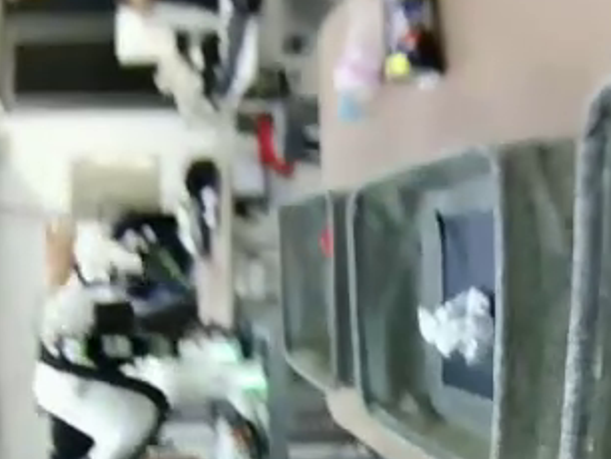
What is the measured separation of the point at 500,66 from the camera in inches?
22.63

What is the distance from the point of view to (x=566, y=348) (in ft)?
1.41

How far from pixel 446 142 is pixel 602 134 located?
34.2cm

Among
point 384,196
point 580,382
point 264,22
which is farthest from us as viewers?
point 264,22

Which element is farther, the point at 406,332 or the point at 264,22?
the point at 264,22

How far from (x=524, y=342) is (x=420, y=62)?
0.33 meters

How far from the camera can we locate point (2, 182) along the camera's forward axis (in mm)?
5454

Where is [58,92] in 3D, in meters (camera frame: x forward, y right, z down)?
(5.550, -1.937, -1.131)

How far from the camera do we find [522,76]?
0.54 metres

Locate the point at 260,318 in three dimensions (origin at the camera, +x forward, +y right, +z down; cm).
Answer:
(249.3, -15.4, 30.4)

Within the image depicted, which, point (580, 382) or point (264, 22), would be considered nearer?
point (580, 382)

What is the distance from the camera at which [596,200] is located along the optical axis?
0.34 m

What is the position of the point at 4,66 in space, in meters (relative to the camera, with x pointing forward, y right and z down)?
(5.453, -2.374, -1.367)

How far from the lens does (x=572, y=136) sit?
475 mm

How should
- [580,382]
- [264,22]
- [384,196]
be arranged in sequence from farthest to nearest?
[264,22] → [384,196] → [580,382]

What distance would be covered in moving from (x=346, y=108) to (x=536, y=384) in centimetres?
52.9

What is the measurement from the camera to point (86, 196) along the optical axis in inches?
219.22

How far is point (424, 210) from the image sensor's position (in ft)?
2.26

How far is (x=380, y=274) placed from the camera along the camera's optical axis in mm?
695

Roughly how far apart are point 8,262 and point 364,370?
5.31 metres

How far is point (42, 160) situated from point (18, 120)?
38.9 cm

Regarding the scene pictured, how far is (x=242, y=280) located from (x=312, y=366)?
4.940 ft
